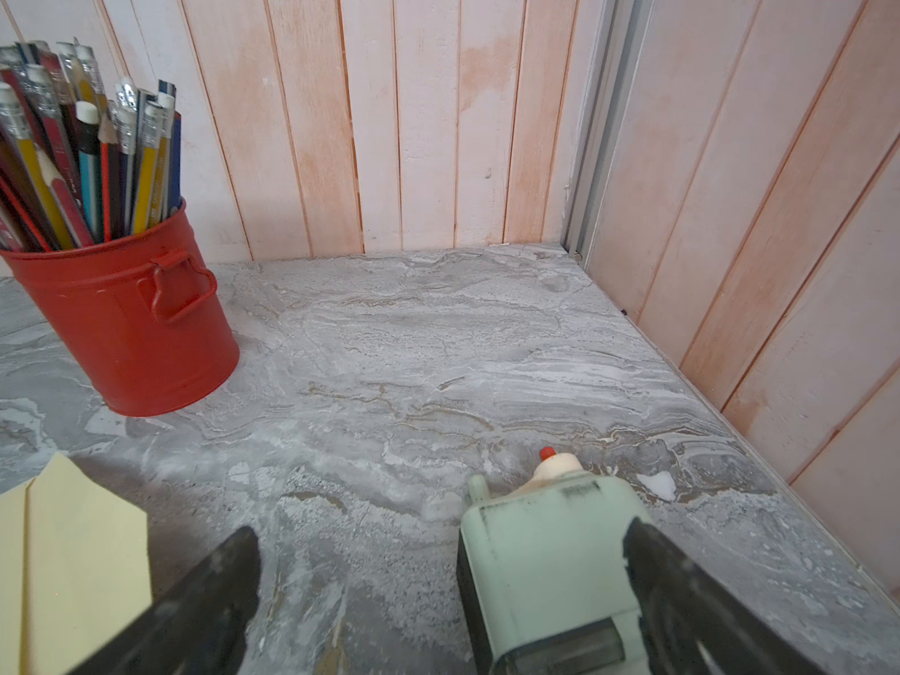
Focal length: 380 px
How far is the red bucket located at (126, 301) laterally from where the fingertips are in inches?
left 7.4 inches
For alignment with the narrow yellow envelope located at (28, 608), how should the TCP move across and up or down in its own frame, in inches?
left 7.8 inches and down 3.9 inches
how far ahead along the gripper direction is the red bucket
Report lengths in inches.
about 5.5 inches
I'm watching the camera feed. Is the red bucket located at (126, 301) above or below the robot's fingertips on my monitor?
above
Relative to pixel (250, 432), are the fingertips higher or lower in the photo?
lower
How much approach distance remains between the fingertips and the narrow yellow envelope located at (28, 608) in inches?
about 1.6 inches
